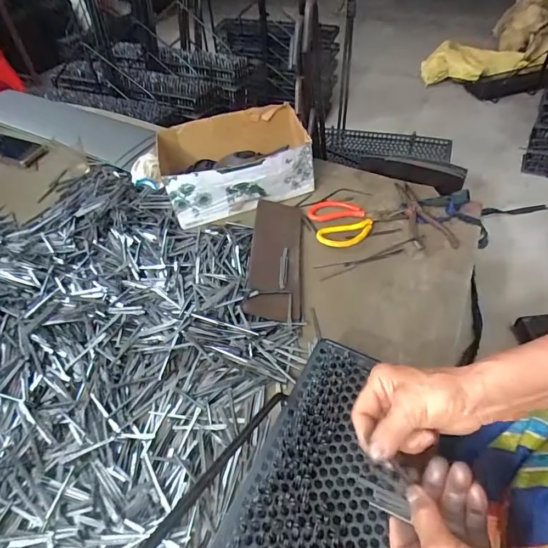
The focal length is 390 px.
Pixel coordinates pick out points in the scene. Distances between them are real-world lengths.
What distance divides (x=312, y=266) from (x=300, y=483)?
34.6 centimetres

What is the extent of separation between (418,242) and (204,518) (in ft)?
1.61

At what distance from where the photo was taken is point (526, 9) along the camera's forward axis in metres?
1.71

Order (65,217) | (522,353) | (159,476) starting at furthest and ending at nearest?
(65,217) > (159,476) > (522,353)

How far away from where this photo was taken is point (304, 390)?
43.3 centimetres

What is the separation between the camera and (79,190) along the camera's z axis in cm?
82.0

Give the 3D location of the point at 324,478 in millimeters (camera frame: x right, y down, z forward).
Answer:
(48, 195, 377)

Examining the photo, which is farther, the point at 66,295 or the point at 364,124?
the point at 364,124

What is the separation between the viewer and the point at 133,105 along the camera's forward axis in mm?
1175

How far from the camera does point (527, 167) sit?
58.53 inches

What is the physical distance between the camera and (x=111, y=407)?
0.50 metres

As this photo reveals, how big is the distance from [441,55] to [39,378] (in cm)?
201.4

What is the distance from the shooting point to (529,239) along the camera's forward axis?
1308 millimetres

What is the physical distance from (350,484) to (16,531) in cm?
35.5

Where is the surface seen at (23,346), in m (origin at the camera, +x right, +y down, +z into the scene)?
(-0.364, 0.105, 0.558)

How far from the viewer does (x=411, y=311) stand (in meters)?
0.57

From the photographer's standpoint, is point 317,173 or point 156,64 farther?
point 156,64

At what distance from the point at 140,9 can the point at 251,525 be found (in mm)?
1592

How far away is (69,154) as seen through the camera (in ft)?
3.01

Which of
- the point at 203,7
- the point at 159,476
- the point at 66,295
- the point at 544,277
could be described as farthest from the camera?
the point at 203,7

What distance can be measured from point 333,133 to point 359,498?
0.89m

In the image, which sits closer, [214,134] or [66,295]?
[66,295]

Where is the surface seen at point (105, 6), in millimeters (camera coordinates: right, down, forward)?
(-654, -1037, 1469)
